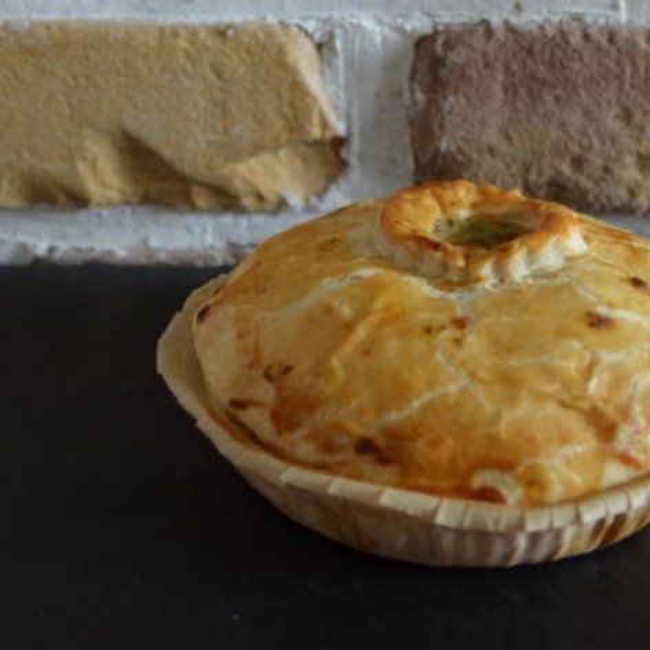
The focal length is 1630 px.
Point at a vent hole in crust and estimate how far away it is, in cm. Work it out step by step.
Pixel: (479, 230)
Edges: (434, 232), (532, 229)
Size in the image = √((532 − 434)² + (232 − 229)²) = 98 px
True size ≈ 2.9 cm
Distance = focal length × true size ÷ size in the image = 1630 × 2.9 ÷ 98 = 48.2 cm
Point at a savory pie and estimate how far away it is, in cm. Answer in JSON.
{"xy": [464, 375], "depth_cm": 43.7}
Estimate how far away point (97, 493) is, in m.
0.475
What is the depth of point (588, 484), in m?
0.429
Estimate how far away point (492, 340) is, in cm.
44.3
